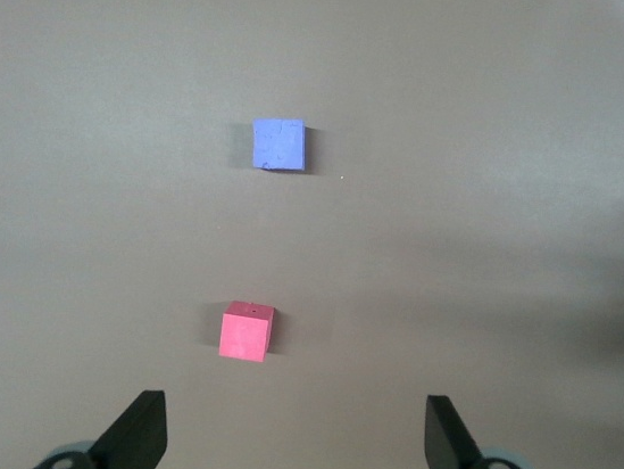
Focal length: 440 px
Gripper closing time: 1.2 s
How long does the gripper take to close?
The gripper takes 1.2 s to close.
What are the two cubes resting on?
Both cubes are resting on a plain grey surface.
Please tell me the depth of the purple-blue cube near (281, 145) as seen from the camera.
Somewhere near 21.5 inches.
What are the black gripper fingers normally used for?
They are normally used for grasping and holding objects.
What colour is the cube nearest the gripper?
The cube nearest the gripper is pink.
